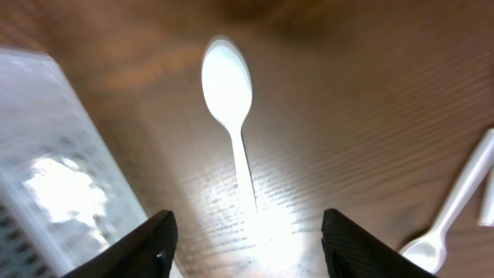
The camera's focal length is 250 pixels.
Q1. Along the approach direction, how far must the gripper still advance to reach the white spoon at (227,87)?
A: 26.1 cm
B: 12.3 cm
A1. B

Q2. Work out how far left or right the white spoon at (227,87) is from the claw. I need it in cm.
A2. 1.4 cm left.

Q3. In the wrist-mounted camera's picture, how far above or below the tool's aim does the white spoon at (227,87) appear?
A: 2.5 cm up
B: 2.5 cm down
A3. A

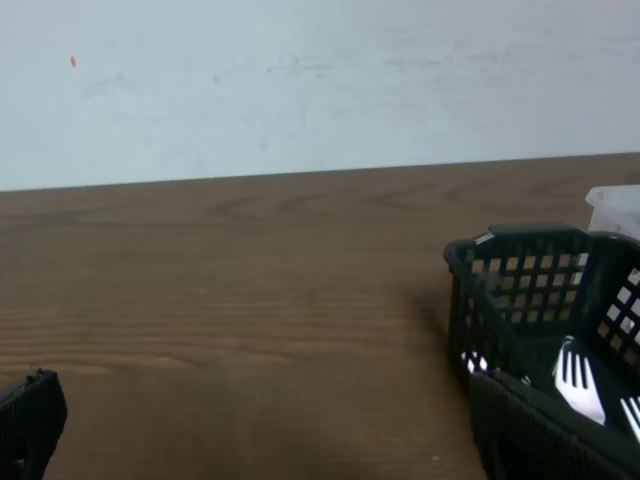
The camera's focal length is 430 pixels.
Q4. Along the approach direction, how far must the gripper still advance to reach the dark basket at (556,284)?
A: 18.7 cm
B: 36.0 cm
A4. A

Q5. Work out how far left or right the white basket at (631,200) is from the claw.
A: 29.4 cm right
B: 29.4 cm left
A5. A

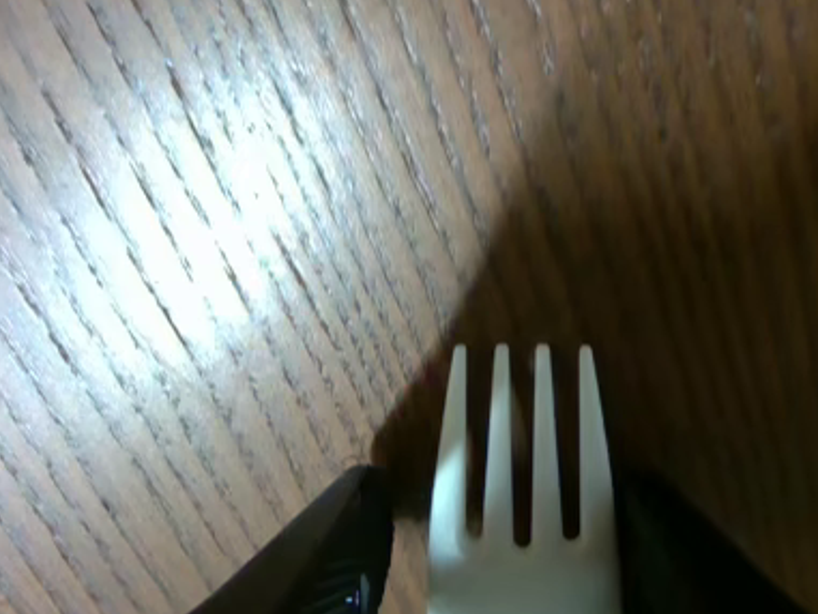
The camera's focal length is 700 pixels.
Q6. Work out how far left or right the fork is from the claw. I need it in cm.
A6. 0.3 cm right.

